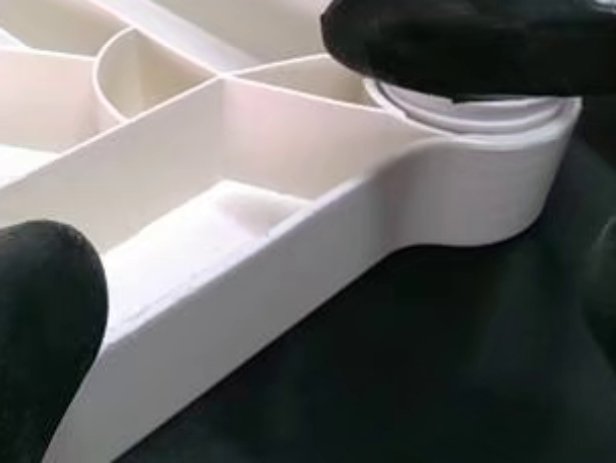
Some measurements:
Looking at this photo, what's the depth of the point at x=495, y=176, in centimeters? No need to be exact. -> 18 centimeters
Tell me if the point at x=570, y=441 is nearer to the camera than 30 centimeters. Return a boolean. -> true
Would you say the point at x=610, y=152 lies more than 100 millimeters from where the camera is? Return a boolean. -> true
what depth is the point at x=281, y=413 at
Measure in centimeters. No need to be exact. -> 17 centimeters
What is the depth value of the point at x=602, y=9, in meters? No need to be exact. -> 0.13 meters
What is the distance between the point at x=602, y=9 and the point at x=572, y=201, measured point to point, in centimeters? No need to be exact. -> 9 centimeters
